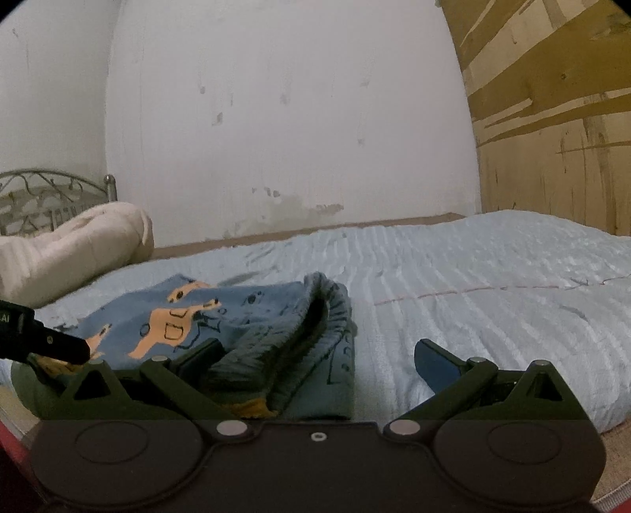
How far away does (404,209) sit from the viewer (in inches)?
57.50

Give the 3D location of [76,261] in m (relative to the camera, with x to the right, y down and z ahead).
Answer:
(-0.636, -0.027, 0.580)

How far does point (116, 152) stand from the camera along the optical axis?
63.05 inches

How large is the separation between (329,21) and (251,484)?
6.132 feet

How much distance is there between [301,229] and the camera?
147.1cm

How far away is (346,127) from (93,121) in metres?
1.752

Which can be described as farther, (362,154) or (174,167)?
(174,167)

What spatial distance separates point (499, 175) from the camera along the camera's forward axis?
42.84 inches

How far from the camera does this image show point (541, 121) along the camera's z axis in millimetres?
660

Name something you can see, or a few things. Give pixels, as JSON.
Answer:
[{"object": "metal headboard", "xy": [47, 193]}, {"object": "ribbed waistband", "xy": [315, 335]}, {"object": "pants", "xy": [189, 315]}]

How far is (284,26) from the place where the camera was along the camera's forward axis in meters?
1.257

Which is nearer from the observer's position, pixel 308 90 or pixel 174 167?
pixel 308 90

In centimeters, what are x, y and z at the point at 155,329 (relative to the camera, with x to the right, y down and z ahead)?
(-11.2, 3.9, 17.8)

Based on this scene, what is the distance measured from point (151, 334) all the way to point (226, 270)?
0.333m

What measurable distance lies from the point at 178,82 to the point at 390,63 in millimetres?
1284

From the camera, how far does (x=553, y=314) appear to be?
158 mm

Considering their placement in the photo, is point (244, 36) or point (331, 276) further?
point (244, 36)

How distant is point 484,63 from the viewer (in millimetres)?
909
